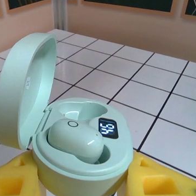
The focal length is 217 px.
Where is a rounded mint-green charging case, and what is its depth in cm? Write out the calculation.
Pixel: (91, 168)
Endpoints: (4, 63), (115, 191)
Apparent span = √((115 − 4)² + (191 − 63)²) = 169 px
Actual span ≈ 5.8 cm
Distance = focal length × actual span ÷ apparent span = 217 × 5.8 ÷ 169 = 7.4 cm
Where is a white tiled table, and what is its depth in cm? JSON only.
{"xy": [187, 103], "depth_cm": 45.7}
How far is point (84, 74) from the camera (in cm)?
56.0
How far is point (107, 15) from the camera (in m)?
0.771
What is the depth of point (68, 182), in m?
0.070
